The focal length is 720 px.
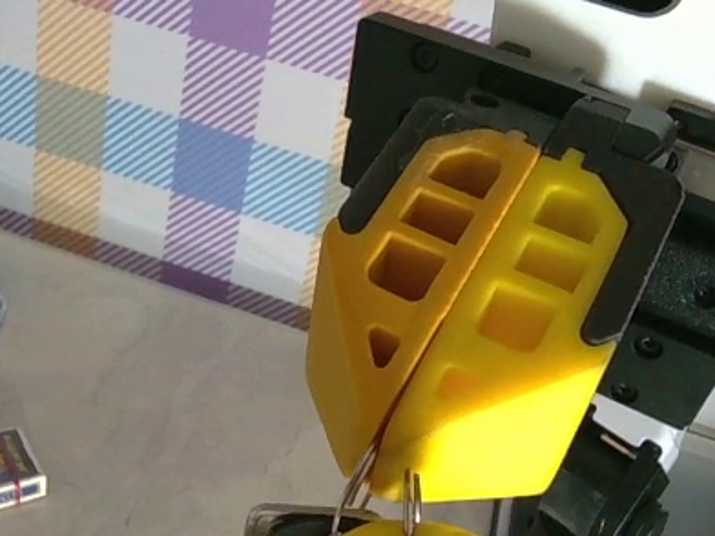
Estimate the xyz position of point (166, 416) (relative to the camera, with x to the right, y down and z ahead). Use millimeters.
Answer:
(-157, 124, 602)

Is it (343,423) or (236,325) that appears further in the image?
(236,325)

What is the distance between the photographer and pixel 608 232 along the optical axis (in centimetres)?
11.6

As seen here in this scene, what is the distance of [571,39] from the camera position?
152 millimetres

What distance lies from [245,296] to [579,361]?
0.784 m

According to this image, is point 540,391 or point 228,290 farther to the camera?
point 228,290

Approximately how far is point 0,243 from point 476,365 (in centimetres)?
80.6

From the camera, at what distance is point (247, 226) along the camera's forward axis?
32.94 inches

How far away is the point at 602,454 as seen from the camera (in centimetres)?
42.6

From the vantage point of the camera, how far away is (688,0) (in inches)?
5.38

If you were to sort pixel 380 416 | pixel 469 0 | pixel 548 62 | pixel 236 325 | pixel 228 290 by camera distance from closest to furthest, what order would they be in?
pixel 380 416 → pixel 548 62 → pixel 469 0 → pixel 236 325 → pixel 228 290

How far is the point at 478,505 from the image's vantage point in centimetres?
57.9

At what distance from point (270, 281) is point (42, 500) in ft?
1.320

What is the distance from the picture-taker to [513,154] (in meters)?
0.125

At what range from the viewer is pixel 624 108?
0.136m

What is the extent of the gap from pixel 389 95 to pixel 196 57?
674 mm

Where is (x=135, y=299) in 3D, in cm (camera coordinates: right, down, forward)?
(-22.9, 3.4, 75.8)
